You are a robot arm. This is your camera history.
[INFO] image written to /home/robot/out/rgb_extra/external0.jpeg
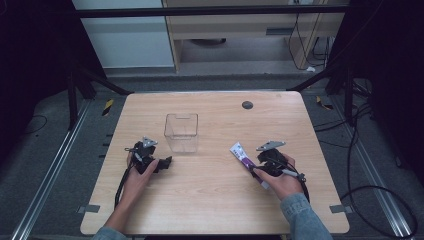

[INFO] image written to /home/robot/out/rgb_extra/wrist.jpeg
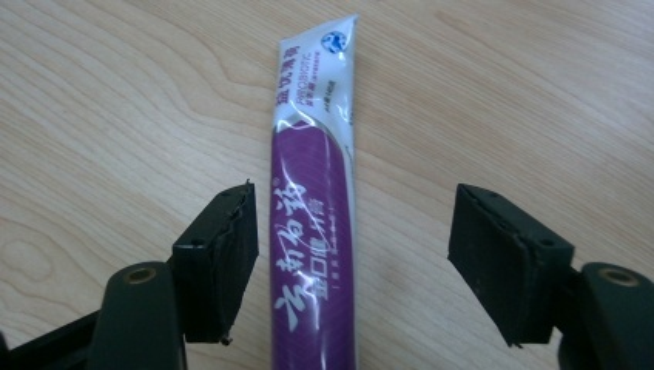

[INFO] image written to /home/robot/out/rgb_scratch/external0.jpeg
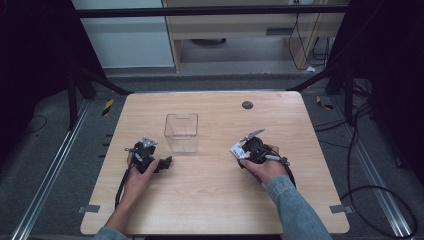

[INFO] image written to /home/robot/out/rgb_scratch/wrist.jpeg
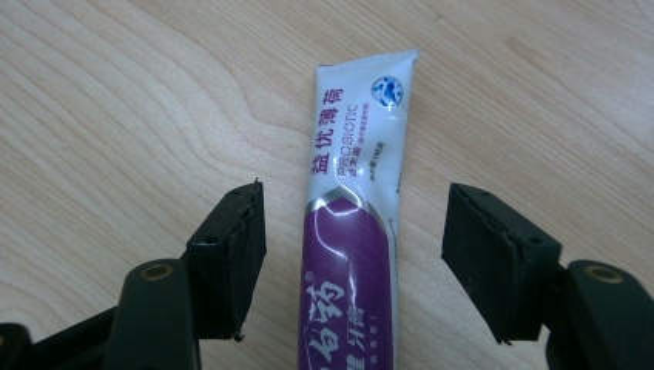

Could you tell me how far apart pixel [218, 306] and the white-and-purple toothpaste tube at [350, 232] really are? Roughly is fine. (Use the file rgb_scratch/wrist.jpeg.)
Straight line: 57 mm.
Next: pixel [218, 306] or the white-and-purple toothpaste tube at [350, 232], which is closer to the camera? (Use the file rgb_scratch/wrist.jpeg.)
The nearer one is pixel [218, 306].
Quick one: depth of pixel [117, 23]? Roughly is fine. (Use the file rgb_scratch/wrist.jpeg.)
Approximately 157 mm.
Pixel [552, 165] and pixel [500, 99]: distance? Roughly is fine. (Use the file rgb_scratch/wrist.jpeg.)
It comes to 38 mm.
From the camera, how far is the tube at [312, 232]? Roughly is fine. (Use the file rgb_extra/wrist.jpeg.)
Roughly 126 mm from the viewpoint.
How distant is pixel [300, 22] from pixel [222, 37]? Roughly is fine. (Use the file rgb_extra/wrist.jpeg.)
About 45 mm.
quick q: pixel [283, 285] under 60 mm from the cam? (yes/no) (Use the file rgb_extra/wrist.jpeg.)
No
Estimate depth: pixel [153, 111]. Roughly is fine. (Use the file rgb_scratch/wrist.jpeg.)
About 147 mm.
